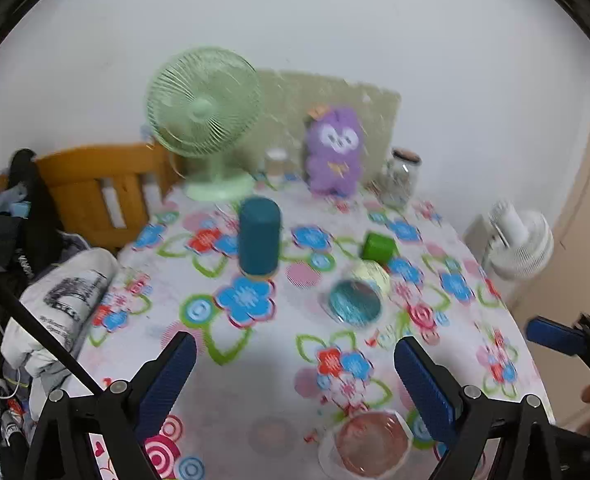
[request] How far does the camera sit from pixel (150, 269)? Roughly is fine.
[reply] ~14 inches
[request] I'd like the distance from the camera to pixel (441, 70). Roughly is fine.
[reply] ~19 inches
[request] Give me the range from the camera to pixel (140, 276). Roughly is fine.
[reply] ~13 inches
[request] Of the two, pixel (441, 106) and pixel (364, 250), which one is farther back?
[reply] Pixel (441, 106)
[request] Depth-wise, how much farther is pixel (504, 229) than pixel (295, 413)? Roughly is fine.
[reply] ~16 inches
